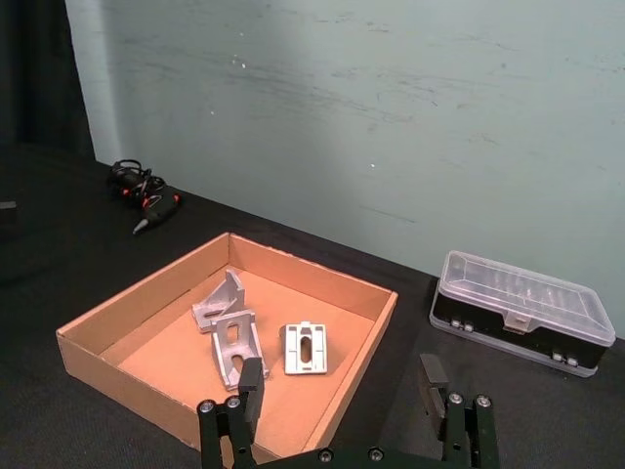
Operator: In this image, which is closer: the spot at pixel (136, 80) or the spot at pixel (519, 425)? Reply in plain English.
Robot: Of the spot at pixel (136, 80) and the spot at pixel (519, 425), the lower depth value goes to the spot at pixel (519, 425).
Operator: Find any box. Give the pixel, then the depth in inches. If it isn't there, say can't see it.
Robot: (175, 283), 14.7 inches
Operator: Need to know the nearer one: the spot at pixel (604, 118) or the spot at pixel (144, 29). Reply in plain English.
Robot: Comparing the spot at pixel (604, 118) with the spot at pixel (144, 29), the nearer to the camera is the spot at pixel (604, 118).
